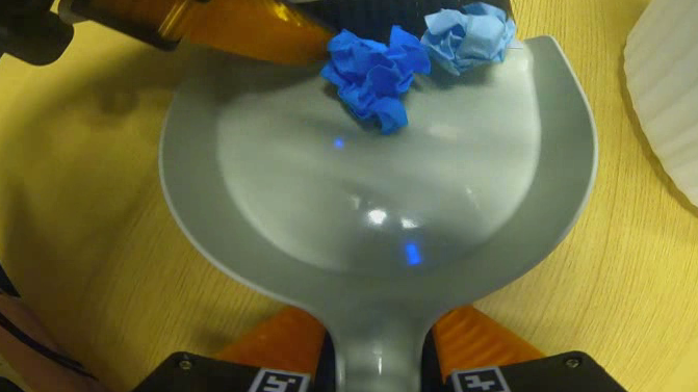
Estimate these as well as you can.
Estimate the camera's range to the point at (619, 16). I'd say 22.9 cm.
Say how much deeper the point at (148, 166) sits than the point at (547, 290). The gap is 6.8 cm.
Tell me the distance from the camera to the point at (606, 122). The camera is 21.4 cm from the point at (606, 122).
